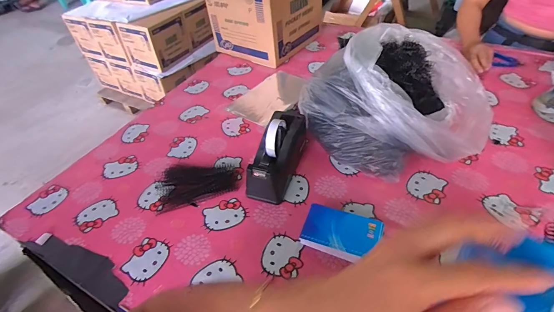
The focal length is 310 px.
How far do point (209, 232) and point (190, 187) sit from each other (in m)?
0.13

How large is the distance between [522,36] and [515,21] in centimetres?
9.9

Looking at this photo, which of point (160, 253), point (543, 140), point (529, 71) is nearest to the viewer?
point (160, 253)

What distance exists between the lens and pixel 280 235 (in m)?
0.60

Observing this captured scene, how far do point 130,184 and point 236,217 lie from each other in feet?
0.94

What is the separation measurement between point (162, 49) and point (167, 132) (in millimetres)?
1562

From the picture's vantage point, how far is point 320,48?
118.0 centimetres

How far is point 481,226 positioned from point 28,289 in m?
1.99

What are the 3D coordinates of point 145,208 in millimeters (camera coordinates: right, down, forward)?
(-286, 114, 679)

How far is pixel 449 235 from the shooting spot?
0.21 metres

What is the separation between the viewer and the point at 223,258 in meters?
0.57

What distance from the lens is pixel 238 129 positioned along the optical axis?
852 mm

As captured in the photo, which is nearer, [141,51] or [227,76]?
[227,76]

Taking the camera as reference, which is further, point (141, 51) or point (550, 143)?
point (141, 51)

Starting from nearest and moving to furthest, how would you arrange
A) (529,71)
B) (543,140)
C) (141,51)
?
(543,140) → (529,71) → (141,51)

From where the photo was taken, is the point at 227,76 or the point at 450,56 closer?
the point at 450,56

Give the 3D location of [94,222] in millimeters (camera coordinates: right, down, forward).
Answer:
(-386, 140, 656)

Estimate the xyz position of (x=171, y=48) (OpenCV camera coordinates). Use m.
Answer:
(-0.771, -0.789, 2.276)

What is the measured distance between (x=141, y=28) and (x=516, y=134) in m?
2.12

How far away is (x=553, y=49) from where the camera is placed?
3.206 feet

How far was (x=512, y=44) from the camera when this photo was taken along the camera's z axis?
1044mm

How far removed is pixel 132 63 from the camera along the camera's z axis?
238.0 cm

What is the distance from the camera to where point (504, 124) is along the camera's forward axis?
785 millimetres
